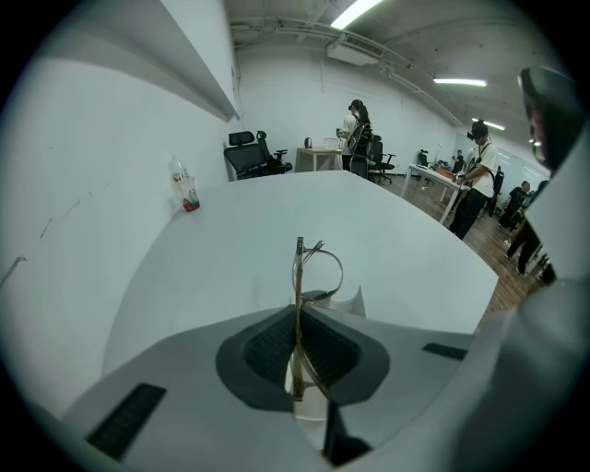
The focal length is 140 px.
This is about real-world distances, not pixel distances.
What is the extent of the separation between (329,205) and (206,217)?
1.502 ft

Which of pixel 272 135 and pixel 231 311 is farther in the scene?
pixel 272 135

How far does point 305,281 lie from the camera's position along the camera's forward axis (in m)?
0.252

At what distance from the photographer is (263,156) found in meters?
1.826

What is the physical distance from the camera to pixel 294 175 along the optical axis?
2.734 ft

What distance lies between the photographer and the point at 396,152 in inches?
139.75

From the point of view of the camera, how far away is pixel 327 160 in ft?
10.947

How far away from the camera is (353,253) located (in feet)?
0.998

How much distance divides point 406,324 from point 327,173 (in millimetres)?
894

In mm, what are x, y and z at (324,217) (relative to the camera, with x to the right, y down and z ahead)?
(90, -62, 430)

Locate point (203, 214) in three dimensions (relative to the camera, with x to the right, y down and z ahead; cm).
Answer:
(-36.3, -8.7, 48.3)

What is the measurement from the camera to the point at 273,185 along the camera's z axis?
68.9cm

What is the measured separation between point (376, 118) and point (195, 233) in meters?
4.884

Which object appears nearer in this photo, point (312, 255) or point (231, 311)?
point (231, 311)

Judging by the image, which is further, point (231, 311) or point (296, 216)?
point (296, 216)

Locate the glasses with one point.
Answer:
[297,268]

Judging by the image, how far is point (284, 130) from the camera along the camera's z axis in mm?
2729

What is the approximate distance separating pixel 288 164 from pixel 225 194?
2693mm
